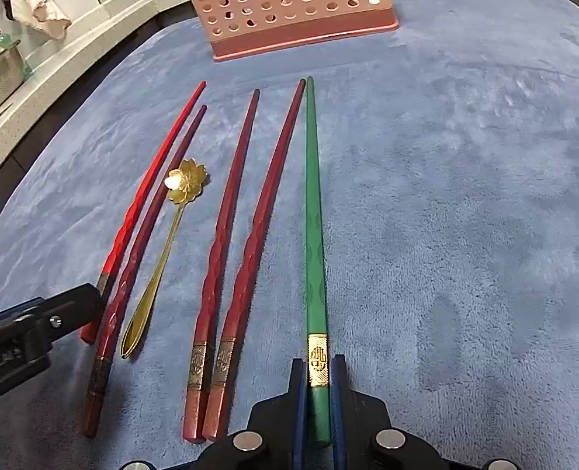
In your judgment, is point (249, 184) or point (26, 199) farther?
point (26, 199)

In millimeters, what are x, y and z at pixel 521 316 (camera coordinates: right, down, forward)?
(84, 28, 110)

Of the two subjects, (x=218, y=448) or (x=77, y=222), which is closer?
(x=218, y=448)

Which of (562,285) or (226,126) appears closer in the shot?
(562,285)

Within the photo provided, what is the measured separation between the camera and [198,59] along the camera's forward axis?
366 millimetres

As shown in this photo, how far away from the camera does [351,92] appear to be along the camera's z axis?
0.23 m

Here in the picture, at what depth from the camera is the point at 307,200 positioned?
0.571ft

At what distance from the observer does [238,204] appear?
0.623 feet

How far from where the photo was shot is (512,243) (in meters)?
0.13

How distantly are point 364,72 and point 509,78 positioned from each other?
0.345 ft

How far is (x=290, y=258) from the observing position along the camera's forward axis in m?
0.16

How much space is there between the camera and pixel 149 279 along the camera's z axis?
0.583 ft

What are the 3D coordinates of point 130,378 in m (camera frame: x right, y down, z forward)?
(-0.074, 0.063, 0.145)

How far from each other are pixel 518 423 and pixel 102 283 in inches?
8.09

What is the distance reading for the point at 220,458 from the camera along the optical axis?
0.218 feet

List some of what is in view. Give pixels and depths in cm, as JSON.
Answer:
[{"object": "green stick", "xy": [315, 215], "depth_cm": 16.6}]

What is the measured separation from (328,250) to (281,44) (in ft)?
0.82

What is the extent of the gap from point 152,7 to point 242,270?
815 millimetres
